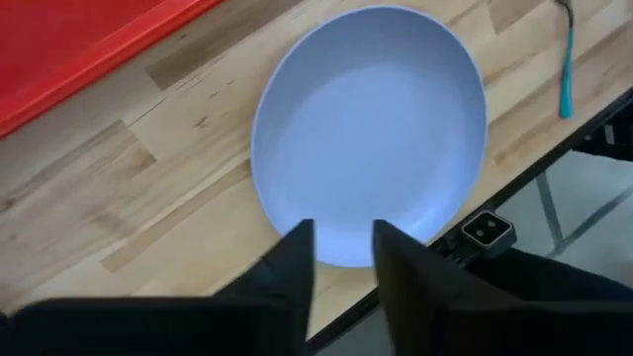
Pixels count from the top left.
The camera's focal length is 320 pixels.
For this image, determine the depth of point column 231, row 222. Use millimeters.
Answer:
320 millimeters
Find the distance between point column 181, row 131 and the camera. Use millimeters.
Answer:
280 millimeters
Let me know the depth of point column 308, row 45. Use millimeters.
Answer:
270 millimeters
